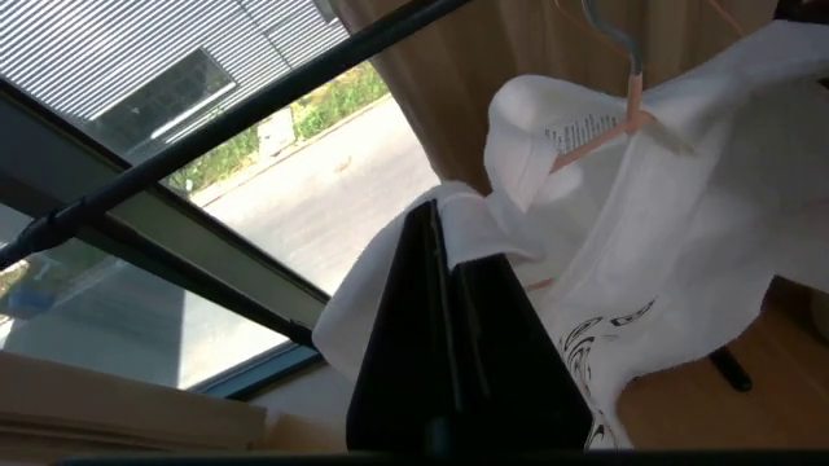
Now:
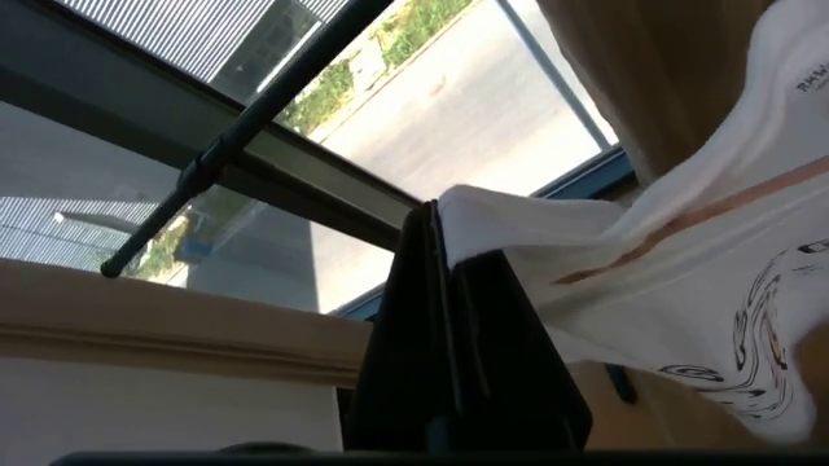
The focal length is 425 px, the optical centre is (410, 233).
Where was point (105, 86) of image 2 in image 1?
out of view
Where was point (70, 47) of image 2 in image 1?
out of view
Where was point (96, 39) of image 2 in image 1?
out of view
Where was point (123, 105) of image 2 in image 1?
out of view
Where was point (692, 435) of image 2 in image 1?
out of view
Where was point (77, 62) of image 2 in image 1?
out of view
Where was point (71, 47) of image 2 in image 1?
out of view
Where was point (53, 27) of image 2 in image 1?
out of view
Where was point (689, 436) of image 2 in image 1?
out of view
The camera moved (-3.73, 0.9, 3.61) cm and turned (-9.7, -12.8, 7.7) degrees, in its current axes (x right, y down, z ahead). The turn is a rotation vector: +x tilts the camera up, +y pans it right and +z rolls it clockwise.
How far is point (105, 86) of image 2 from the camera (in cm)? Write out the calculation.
Match in image 1: out of view, so can't triangulate
Estimated depth ≈ 64.4 cm
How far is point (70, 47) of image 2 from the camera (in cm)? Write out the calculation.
Match in image 1: out of view, so can't triangulate
Estimated depth ≈ 61.1 cm
